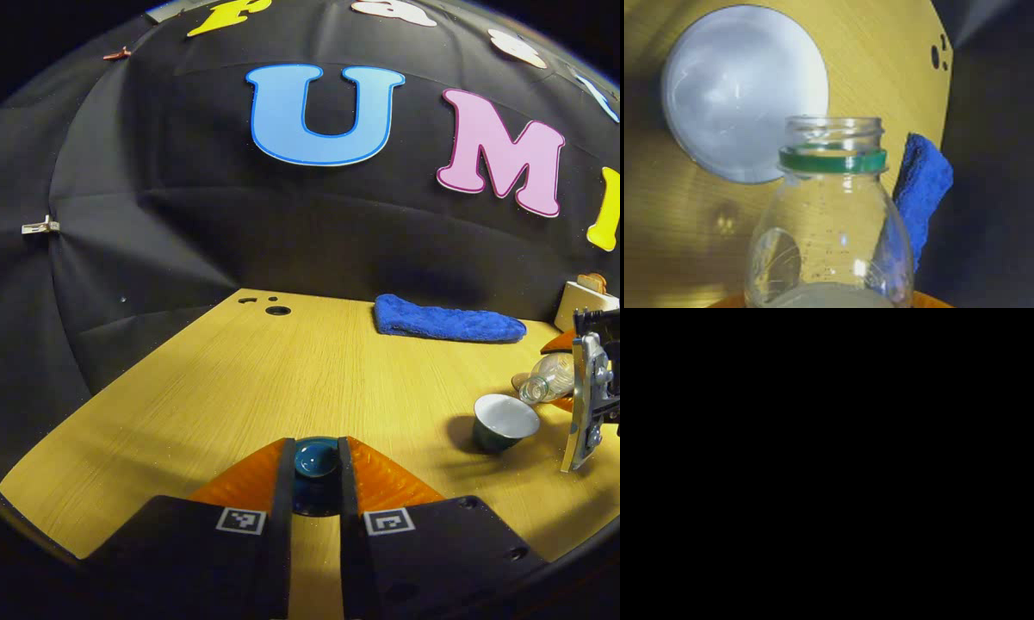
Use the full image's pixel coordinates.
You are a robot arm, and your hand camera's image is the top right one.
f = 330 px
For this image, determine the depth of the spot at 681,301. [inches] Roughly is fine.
About 6in.
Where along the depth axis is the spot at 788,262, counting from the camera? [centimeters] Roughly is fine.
Somewhere near 9cm.
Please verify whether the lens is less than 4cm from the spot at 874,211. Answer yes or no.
No.
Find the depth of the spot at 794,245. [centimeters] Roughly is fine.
That's 10cm.
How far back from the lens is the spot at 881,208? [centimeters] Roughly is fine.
10cm.
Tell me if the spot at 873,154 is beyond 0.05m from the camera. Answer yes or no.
Yes.
